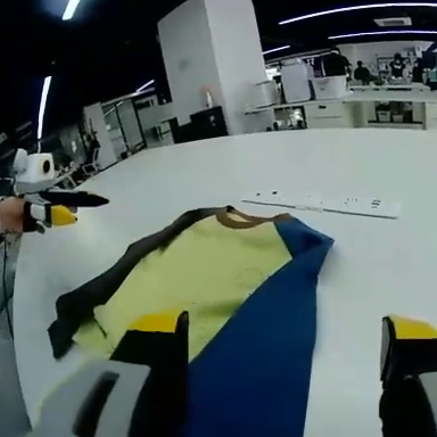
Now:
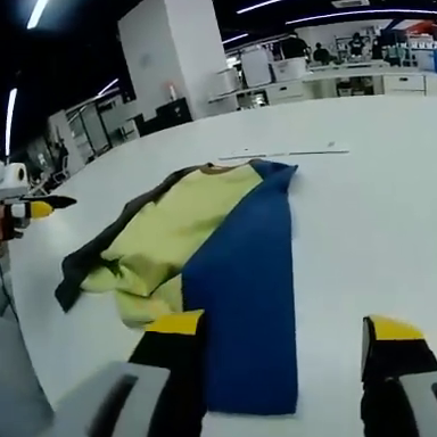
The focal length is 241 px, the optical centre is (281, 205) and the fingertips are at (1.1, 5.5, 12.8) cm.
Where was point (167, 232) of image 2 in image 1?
[172, 301]
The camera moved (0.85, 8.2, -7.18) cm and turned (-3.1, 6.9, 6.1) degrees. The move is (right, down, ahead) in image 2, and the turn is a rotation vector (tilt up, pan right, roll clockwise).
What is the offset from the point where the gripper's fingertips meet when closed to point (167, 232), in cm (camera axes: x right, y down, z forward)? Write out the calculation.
Match in image 1: (172, 301)
Lens distortion: too large to triangulate
Estimated depth ≈ 31.2 cm
Right of the camera ≈ -16.1 cm
Down from the camera ≈ 3.9 cm
Offset = (right, down, depth) − fingertips = (-16.1, 3.9, 31.2) − (1.1, 5.5, 12.8) = (-17.2, -1.6, 18.4) cm
Would closing now pinch that exact spot? no
